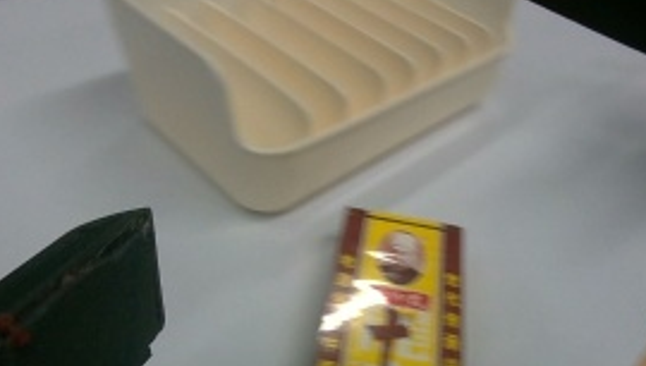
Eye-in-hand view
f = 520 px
> Check whether the distance from the camera to the empty cream tray near <214, 106> is below 500 millimetres. Answer yes or no.
yes
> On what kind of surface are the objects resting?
A plain, pale whitish-grey surface.
> Quick one: depth of point <527, 297>?
roughly 251 millimetres
> How long would a straight line from point <187, 204> to the empty cream tray near <214, 106> be?
roughly 68 millimetres
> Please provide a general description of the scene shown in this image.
A cream-coloured plastic holder with a ridged interior stands towards the top of the view, and a small glossy yellow and brown packet bearing an oval portrait lies in front of it. A dark green, angular object extends into view from the lower left. The image is somewhat blurred.
